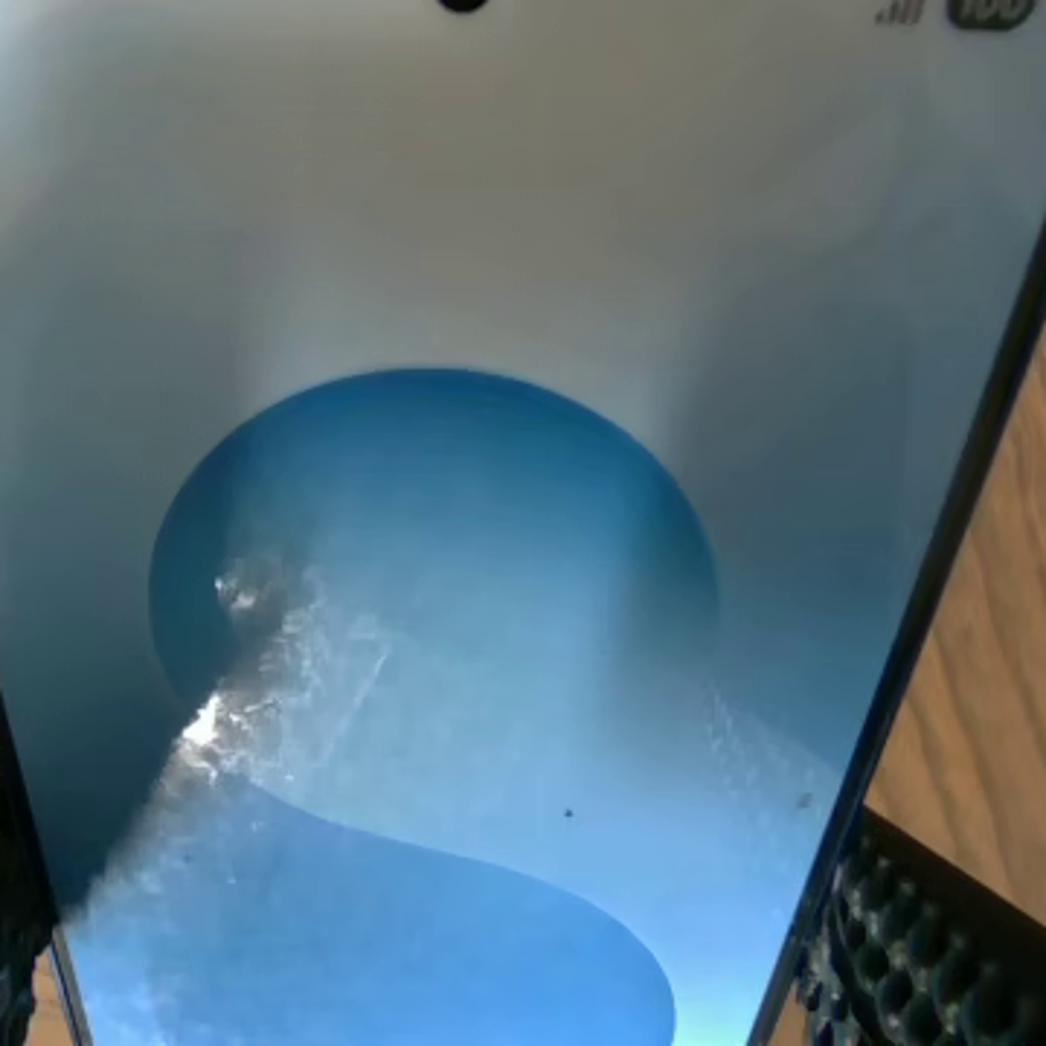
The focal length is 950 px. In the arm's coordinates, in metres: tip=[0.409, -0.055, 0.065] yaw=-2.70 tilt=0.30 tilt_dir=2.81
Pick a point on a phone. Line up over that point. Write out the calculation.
Phone: pixel (463, 323)
Where the gripper would land: (418, 858)
Gap right in the image ≈ 0.004 m
Gap up in the image ≈ 0.058 m
Image right, in the arm's axes = (cos(yaw), sin(yaw)) = (cos(-2.70), sin(-2.70)) = (-0.904, -0.427)
Image up, in the arm's axes = (-sin(yaw), cos(yaw)) = (0.427, -0.904)
Move = gap right · image right + gap up · image up = 0.004 · (-0.904, -0.427) + 0.058 · (0.427, -0.904) = (0.021, -0.054) m
New position = tip + move = (0.409, -0.055) + (0.021, -0.054) = (0.430, -0.109) m
Distance to move = √(0.021² + (-0.054)²) = 0.058 m
Already lined up (within 0.02 m)? 0.058 ≥ 0.02, so no
